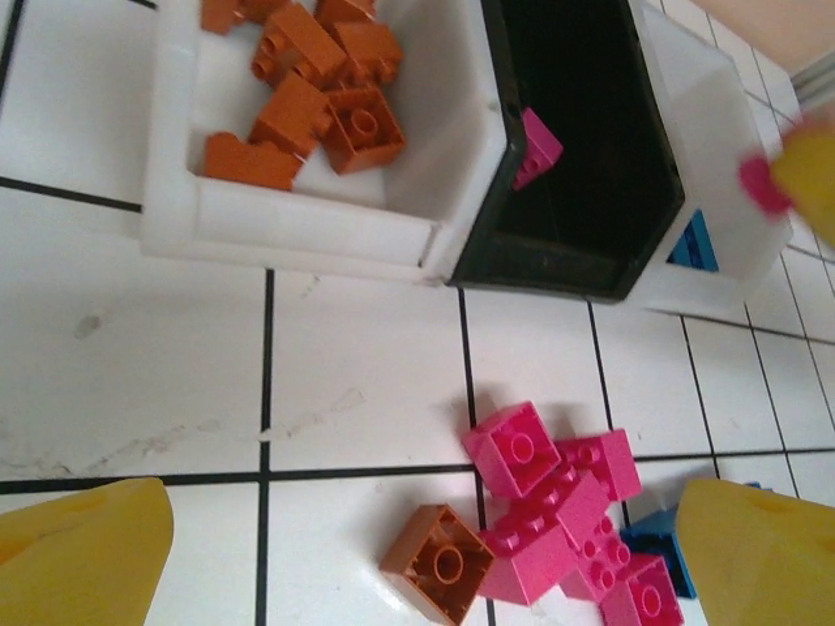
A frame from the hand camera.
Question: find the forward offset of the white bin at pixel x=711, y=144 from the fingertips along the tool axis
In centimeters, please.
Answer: The white bin at pixel x=711, y=144: 30.8 centimeters.

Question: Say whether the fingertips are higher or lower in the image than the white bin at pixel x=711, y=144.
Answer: In the image, the fingertips appear lower than the white bin at pixel x=711, y=144.

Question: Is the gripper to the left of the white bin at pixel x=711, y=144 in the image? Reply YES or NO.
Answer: YES.

